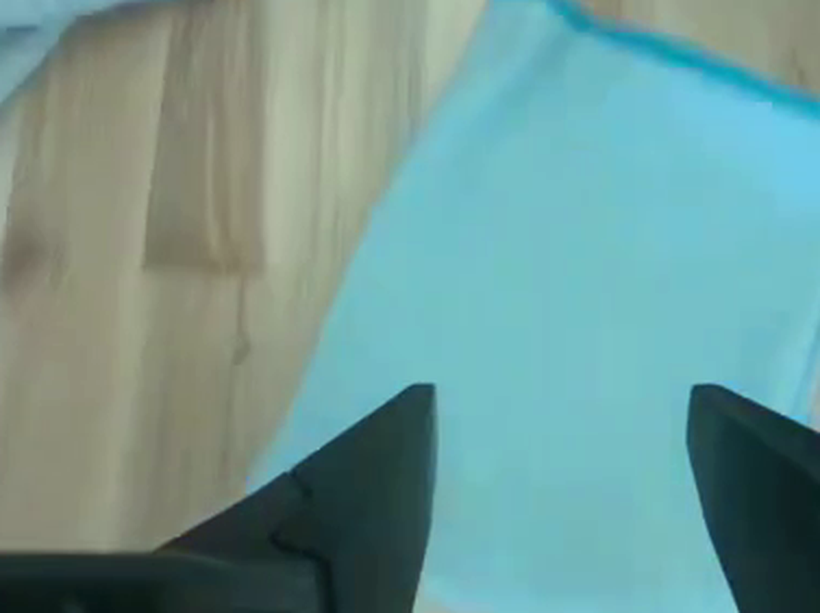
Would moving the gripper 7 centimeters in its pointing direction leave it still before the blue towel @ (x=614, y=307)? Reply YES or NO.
YES
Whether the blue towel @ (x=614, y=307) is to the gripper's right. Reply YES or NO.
YES
